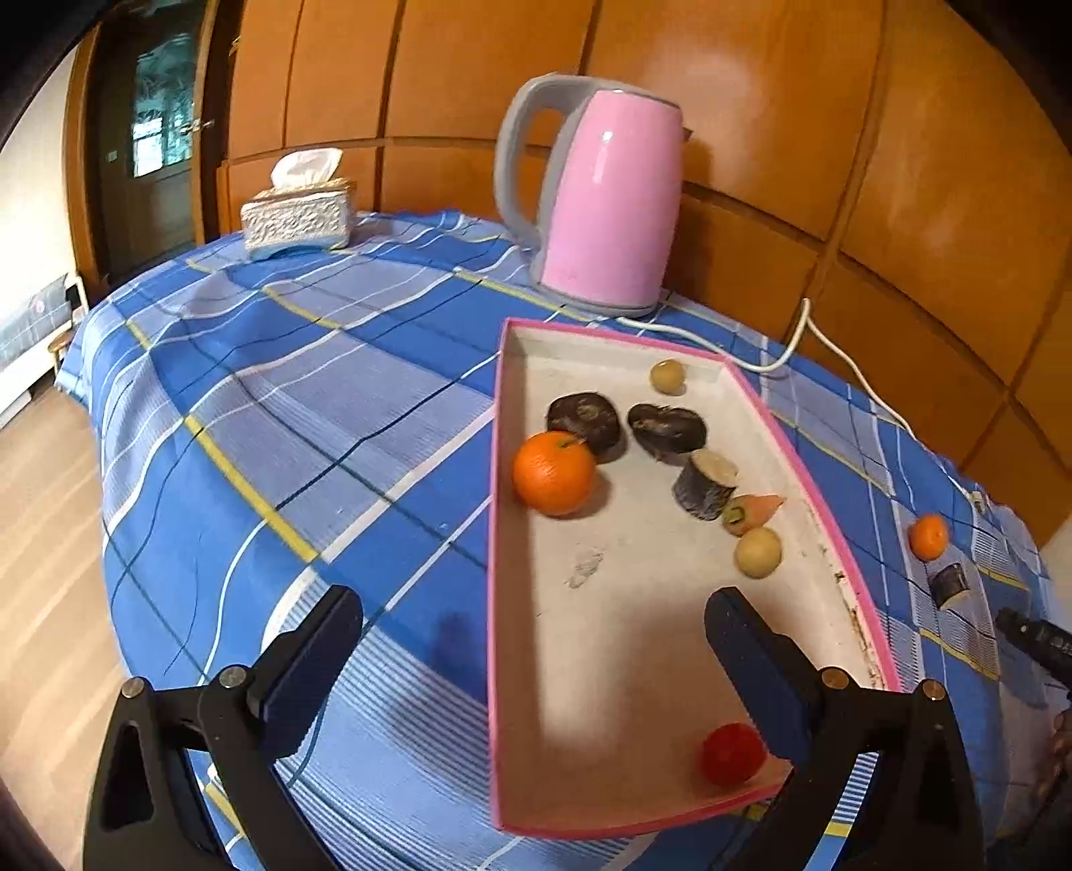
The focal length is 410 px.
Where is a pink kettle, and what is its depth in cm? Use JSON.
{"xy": [597, 246], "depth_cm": 34.7}
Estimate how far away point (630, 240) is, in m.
0.341
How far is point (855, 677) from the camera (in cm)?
14.1
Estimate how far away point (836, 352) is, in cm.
39.6
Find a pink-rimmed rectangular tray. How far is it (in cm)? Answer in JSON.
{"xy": [608, 687], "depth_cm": 14.3}
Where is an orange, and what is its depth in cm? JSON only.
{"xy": [553, 463], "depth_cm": 18.2}
